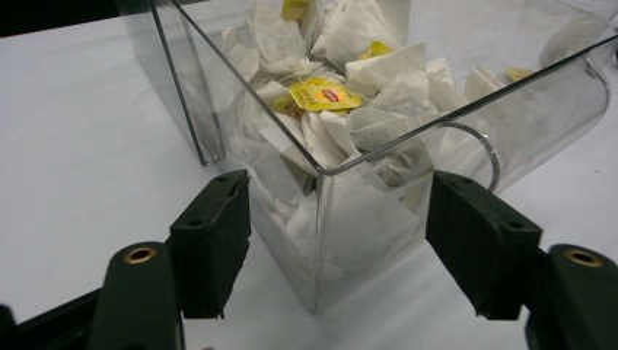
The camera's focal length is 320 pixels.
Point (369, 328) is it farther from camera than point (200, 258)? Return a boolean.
true
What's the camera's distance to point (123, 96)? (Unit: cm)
26.3cm
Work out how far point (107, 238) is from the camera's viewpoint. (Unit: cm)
17.3cm
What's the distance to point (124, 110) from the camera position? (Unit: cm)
25.1cm
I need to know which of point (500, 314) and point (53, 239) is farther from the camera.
point (53, 239)
